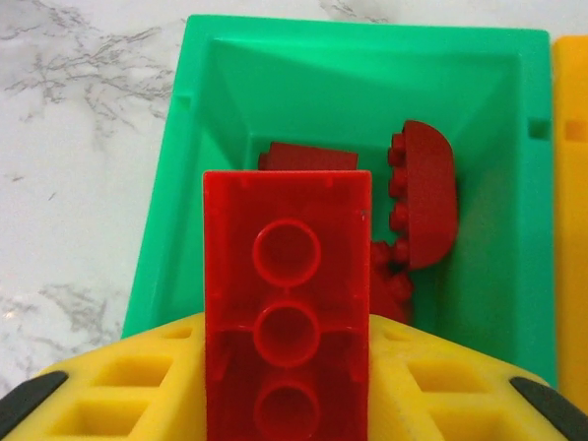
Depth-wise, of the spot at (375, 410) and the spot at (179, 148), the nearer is the spot at (375, 410).
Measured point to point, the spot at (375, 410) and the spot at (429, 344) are 17 millimeters apart.
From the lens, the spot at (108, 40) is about 225 millimeters away.
